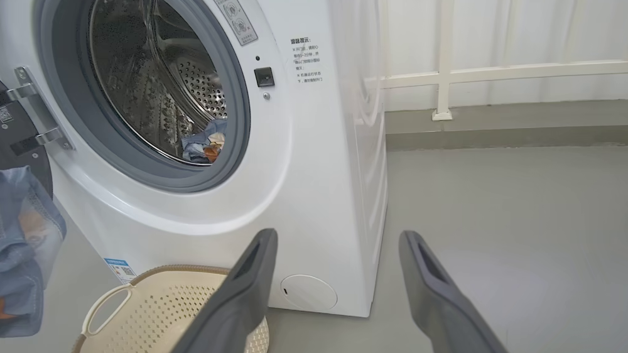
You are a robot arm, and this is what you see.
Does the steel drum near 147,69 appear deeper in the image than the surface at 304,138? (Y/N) Y.
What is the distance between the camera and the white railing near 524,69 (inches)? Estimated at 40.6 inches.
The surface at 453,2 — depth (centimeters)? It's roughly 98.5 centimeters from the lens.
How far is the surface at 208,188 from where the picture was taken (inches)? 20.3 inches.
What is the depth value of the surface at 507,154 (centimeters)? Close to 100.9 centimeters.
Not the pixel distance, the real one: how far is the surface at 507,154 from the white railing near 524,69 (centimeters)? Around 30.5 centimeters, point to point.
